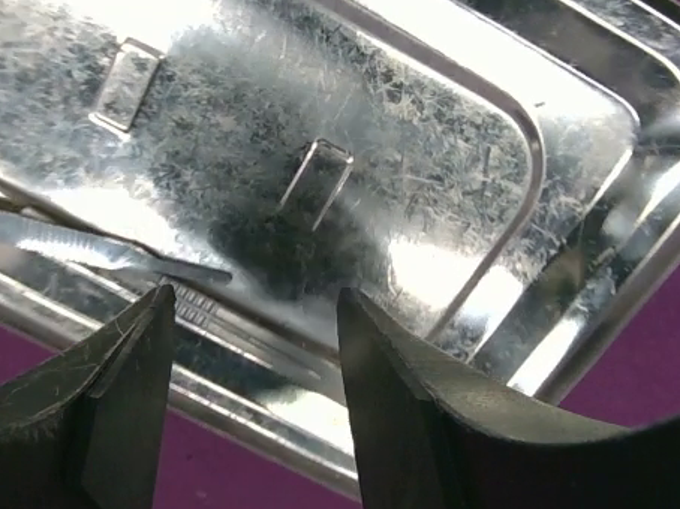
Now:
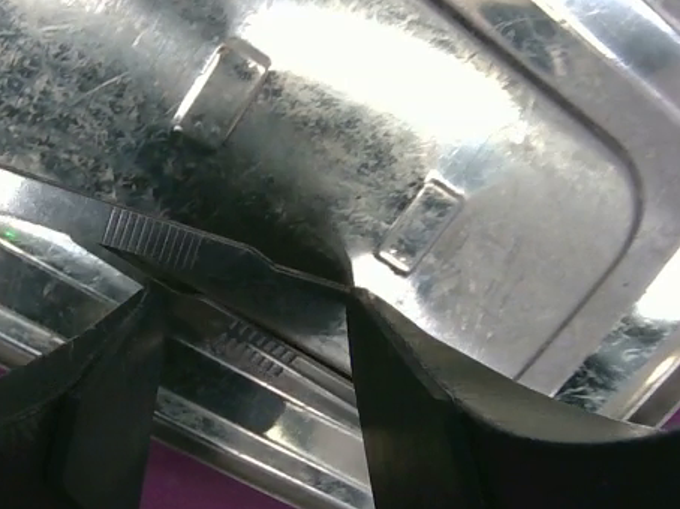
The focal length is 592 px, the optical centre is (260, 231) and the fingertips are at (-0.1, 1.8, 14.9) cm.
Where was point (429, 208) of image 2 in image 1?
[320, 169]
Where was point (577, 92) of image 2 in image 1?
[448, 50]
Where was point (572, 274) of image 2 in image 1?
[479, 224]
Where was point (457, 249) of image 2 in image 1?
[355, 204]
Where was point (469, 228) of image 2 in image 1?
[363, 184]
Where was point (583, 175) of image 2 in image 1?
[471, 129]
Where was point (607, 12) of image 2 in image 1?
out of view
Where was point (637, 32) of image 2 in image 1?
out of view
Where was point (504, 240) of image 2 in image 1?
[400, 194]
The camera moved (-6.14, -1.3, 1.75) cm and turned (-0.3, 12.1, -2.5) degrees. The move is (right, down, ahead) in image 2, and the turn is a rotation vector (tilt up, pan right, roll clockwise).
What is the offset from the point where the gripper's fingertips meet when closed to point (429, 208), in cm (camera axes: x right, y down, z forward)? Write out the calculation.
In image 1: (320, 169)
Lens distortion: small
With the camera's turn undone = (320, 169) rotated by (0.3, -12.1, 2.5) degrees = (197, 166)
Disparity in x = 197 - 429 = -232 px
Pixels from centre = 197 - 260 = -63 px
Depth = (focal length * move right - pixels from centre * move ahead) / disparity = (592 * (-6.14) - (-63) * 1.75) / (-232) = (-3634.88 - (-110.25)) / (-232) = -3524.63 / (-232) = 15.2 cm
Right of the camera = (x - centre x) * depth / focal length = (429 - 260) * 15.2 / 592 = 4.3 cm
Down from the camera = (y - centre y) * depth / focal length = (208 - 231) * 15.2 / 592 = -0.6 cm
From the fingertips = (right, down, depth) - fingertips = (4.3, -0.6, 15.2) - (-0.1, 1.8, 14.9) = (4.4, -2.4, 0.3) cm
Would the fingertips close on that exact spot? no
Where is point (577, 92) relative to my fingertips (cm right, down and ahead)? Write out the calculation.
In image 1: (448, 50)
Lens distortion: small
With the camera's turn undone = (448, 50) rotated by (0.3, -12.1, 2.5) degrees = (325, 60)
Disparity in x = 325 - 577 = -252 px
Pixels from centre = 325 - 260 = 65 px
Depth = (focal length * move right - pixels from centre * move ahead) / disparity = (592 * (-6.14) - 65 * 1.75) / (-252) = (-3634.88 - 113.75) / (-252) = -3748.63 / (-252) = 14.9 cm
Right of the camera = (x - centre x) * depth / focal length = (577 - 260) * 14.9 / 592 = 8.0 cm
Down from the camera = (y - centre y) * depth / focal length = (92 - 231) * 14.9 / 592 = -3.5 cm
From the fingertips = (right, down, depth) - fingertips = (8.0, -3.5, 14.9) - (-0.1, 1.8, 14.9) = (8.1, -5.3, 0.0) cm
Would the fingertips close on that exact spot? no
